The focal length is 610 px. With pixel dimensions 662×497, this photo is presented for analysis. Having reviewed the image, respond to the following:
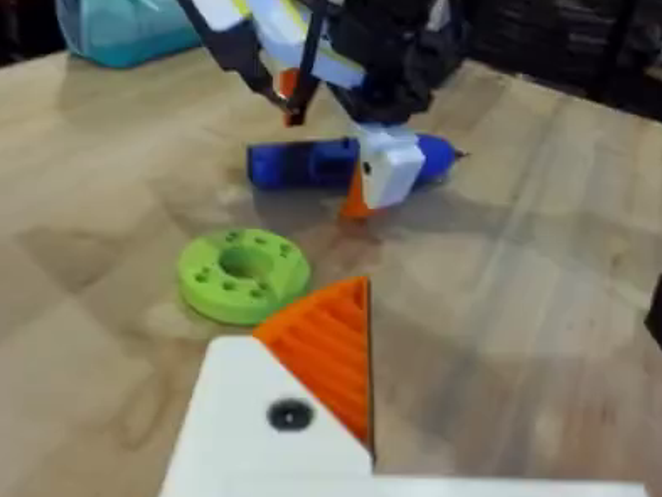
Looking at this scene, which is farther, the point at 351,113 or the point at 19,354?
the point at 351,113

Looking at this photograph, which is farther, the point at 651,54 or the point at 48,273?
the point at 651,54

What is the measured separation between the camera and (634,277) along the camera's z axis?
0.520 m

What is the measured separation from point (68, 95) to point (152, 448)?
45.6 cm

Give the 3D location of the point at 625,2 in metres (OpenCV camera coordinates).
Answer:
(0.810, -0.675, 1.652)

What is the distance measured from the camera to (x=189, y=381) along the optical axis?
35.8 centimetres

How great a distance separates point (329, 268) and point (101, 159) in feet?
0.776

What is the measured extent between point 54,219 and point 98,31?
315 millimetres

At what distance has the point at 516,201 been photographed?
0.604 meters

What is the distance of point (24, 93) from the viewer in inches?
25.11

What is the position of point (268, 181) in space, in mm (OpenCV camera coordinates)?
(-53, -58, 535)

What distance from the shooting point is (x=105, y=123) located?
609 millimetres

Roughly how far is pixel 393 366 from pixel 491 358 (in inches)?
2.79

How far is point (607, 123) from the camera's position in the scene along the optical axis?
84.0 cm

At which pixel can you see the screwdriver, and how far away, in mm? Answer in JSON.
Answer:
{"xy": [307, 159], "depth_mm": 539}

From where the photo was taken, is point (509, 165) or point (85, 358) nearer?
point (85, 358)

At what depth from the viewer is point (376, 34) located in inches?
15.88

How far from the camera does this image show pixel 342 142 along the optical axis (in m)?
0.552
